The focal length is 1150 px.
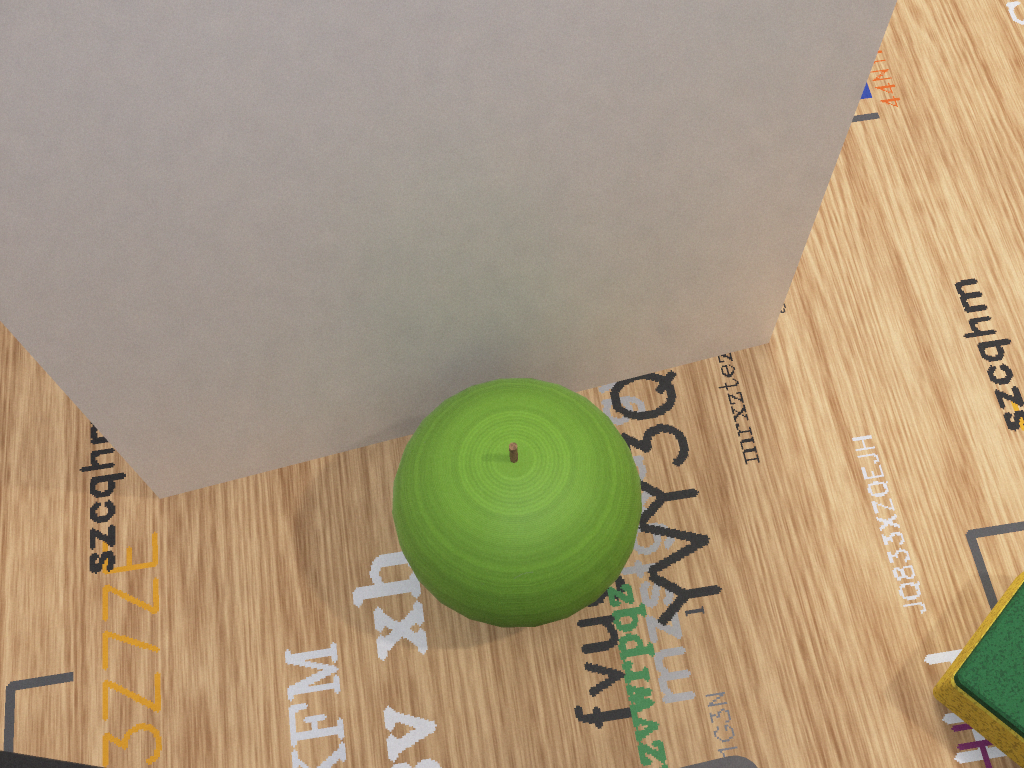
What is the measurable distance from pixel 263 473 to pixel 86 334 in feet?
0.405

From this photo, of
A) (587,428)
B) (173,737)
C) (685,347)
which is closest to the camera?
(587,428)

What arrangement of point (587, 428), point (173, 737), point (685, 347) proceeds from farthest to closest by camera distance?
1. point (685, 347)
2. point (173, 737)
3. point (587, 428)

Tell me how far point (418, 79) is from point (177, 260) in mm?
84

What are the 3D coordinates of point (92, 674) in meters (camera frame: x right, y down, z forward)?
(-0.146, 0.101, 0.400)

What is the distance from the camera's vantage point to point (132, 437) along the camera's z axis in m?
0.379

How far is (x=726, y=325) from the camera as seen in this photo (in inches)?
16.67

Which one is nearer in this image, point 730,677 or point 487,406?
point 487,406

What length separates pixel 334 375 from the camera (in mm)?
378

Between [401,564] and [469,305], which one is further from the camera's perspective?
[401,564]

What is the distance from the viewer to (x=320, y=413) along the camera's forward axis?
400mm

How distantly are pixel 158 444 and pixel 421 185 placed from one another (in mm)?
150

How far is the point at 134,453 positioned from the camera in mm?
389

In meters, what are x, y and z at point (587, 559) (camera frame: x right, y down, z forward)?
(0.023, 0.054, 0.350)

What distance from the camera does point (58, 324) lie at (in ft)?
1.020

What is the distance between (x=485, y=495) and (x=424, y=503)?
0.021 metres

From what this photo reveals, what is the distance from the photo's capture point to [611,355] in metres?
0.420

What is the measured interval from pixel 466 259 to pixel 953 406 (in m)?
0.210

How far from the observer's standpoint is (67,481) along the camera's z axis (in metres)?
0.431

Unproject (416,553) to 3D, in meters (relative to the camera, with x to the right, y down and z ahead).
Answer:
(-0.030, 0.053, 0.360)

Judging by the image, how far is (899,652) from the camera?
0.395m

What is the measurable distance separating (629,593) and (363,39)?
23.0 centimetres
